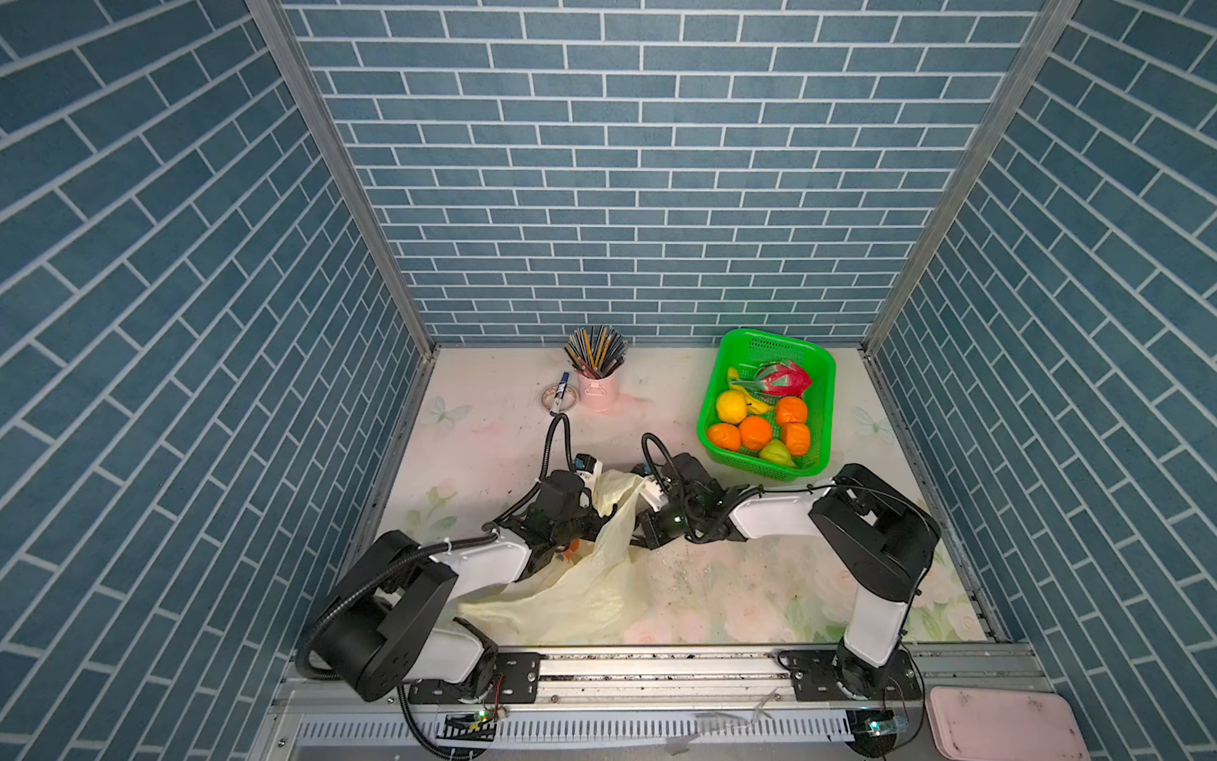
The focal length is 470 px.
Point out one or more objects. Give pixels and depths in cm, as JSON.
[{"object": "red dragon fruit", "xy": [779, 378], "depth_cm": 106.5}, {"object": "bundle of coloured pencils", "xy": [597, 352], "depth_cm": 105.6}]
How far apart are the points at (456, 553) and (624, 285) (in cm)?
76.6
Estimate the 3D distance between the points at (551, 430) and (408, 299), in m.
0.644
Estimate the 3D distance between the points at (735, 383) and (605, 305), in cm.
37.5
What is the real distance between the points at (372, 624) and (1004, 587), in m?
1.013
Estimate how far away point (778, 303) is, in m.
1.169
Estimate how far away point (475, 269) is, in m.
1.092
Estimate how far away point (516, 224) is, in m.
0.999
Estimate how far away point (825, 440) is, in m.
0.943
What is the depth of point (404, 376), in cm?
117.2
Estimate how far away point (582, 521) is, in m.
0.787
